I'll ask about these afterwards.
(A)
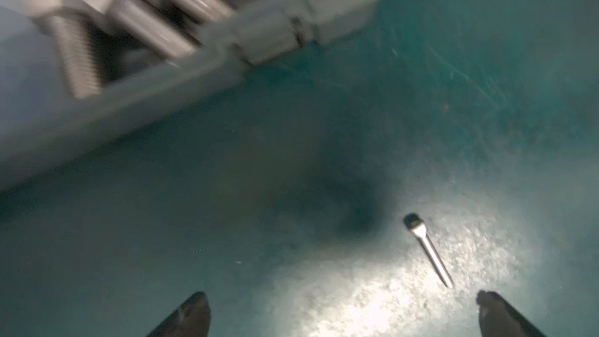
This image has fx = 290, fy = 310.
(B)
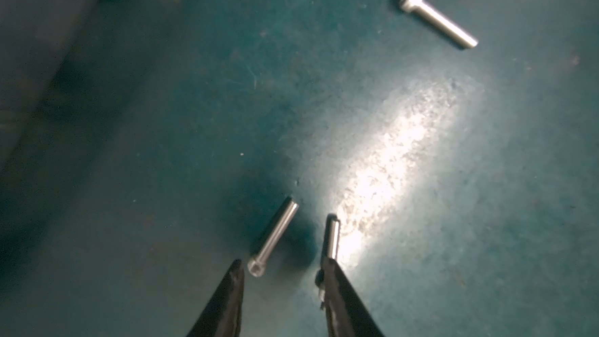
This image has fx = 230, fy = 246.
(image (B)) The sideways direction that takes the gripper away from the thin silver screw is left.
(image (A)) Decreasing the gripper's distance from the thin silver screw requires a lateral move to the right.
